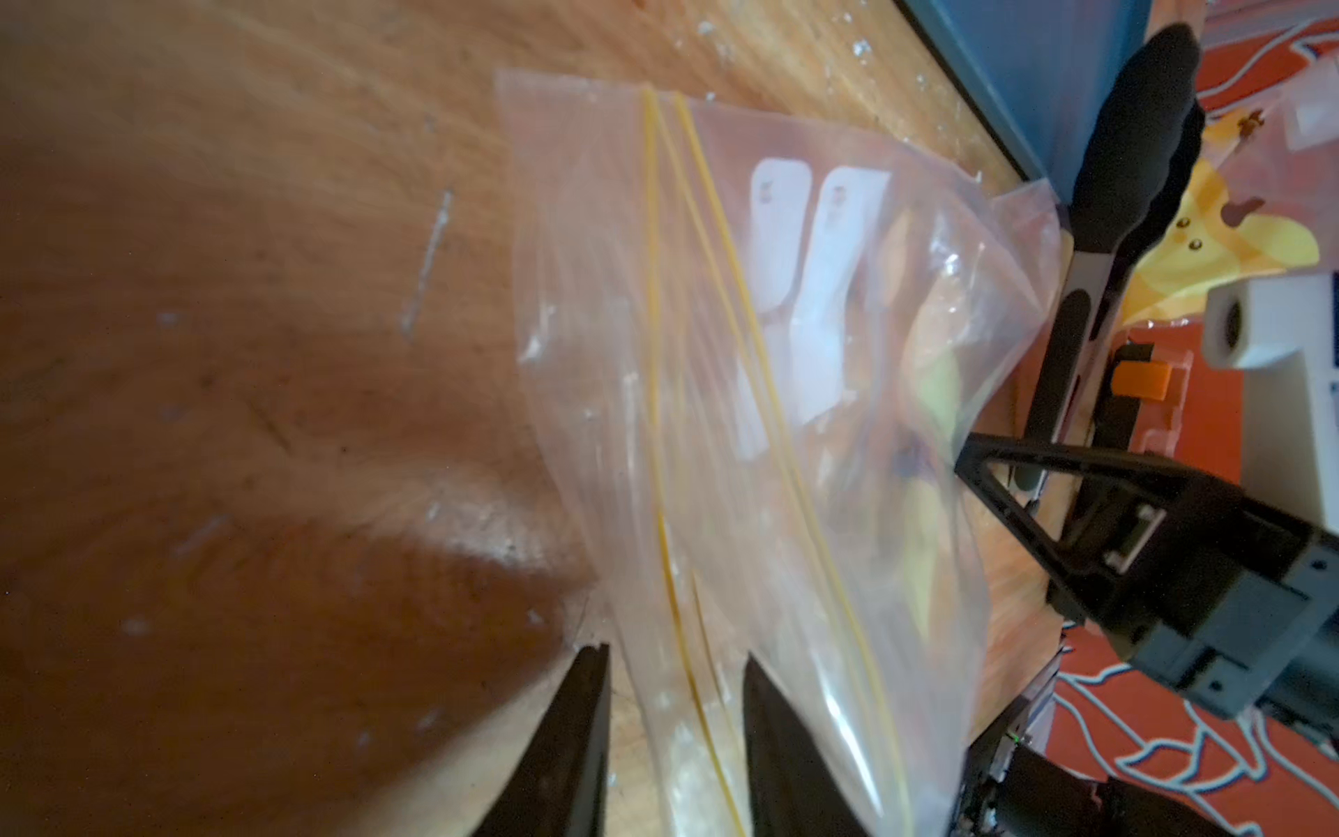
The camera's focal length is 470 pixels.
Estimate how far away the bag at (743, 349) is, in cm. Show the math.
True size ≈ 16.2 cm
Opposite edges: (659, 778), (790, 117)
Apparent size = √((790 − 659)² + (778 − 117)²) = 674 px
Depth = focal length × true size ÷ apparent size = 470 × 16.2 ÷ 674 = 11.3 cm
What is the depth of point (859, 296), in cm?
14.1
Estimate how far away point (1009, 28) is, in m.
0.178
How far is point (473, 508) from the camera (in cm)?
8.1
